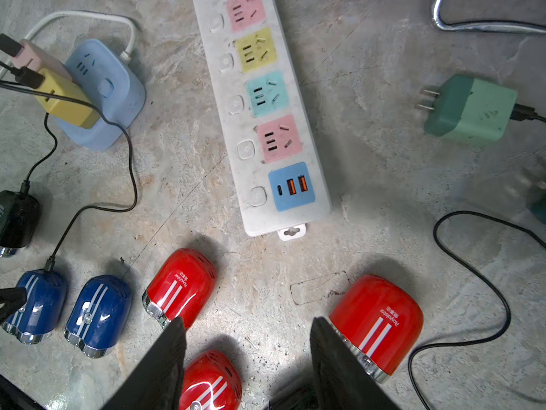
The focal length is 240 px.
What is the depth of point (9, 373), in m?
0.300
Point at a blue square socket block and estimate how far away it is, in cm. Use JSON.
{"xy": [293, 193], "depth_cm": 20.6}
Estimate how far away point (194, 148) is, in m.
0.262
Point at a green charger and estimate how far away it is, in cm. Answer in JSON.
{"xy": [471, 109], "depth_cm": 18.6}
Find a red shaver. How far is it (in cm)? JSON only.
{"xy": [176, 294], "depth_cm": 22.2}
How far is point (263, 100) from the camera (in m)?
0.220
